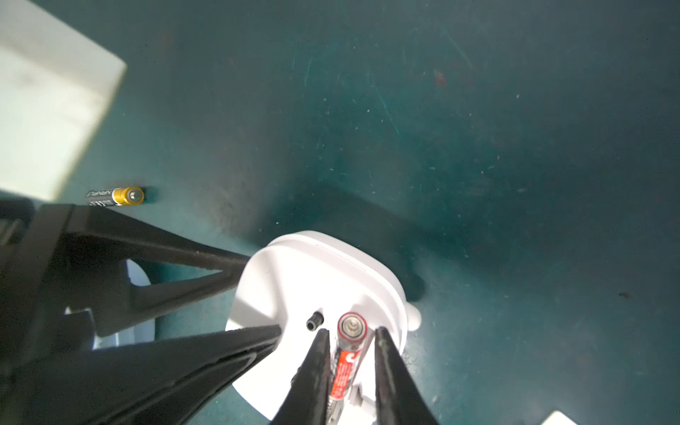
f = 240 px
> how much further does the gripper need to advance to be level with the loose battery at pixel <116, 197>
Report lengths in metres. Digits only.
0.119
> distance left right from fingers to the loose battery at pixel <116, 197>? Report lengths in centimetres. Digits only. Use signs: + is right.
-19.4
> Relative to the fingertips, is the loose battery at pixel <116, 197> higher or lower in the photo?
higher
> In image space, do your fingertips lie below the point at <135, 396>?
no
